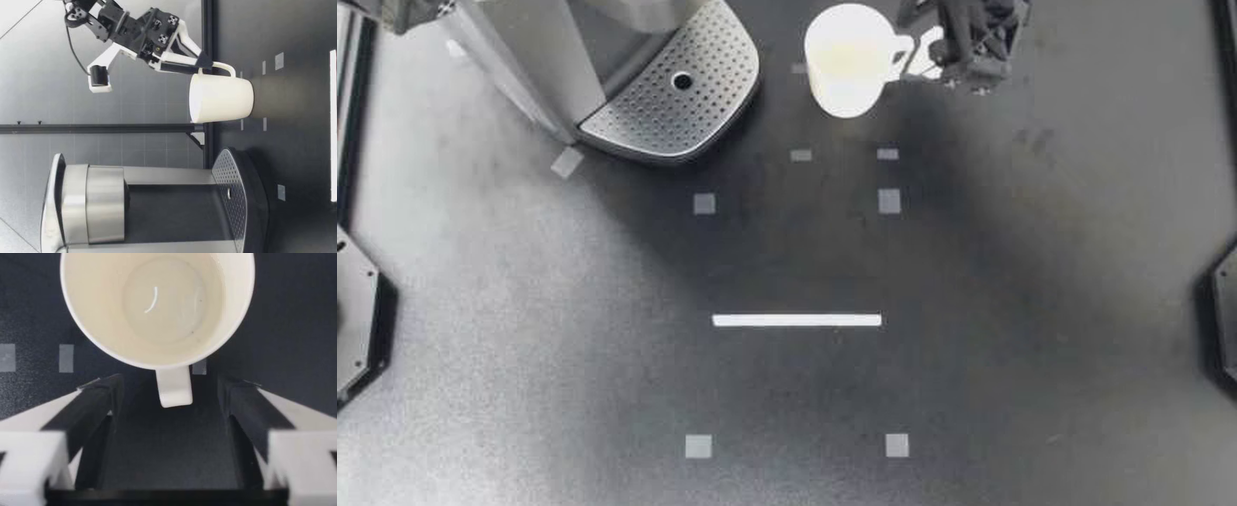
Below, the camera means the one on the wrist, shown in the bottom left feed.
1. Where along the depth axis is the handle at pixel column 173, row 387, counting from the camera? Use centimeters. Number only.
15.1
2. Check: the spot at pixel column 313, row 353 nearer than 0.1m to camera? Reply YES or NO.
NO
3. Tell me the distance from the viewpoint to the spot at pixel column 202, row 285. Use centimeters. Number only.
21.9
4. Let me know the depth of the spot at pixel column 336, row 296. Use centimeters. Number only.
22.0
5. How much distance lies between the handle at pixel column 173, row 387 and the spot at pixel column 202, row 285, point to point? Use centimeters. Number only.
9.6
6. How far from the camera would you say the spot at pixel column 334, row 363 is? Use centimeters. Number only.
22.4
